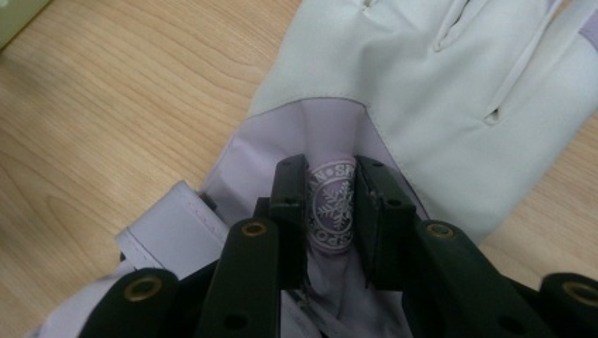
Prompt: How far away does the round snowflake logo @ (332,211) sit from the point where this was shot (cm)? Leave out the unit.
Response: 10.0

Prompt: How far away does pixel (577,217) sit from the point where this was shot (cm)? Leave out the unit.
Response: 14.5

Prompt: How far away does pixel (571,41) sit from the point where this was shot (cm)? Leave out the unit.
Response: 15.1

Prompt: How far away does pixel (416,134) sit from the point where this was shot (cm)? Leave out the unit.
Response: 15.9

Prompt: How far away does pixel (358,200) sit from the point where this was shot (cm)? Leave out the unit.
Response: 9.6

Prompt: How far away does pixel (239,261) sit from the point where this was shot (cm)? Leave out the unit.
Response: 6.1

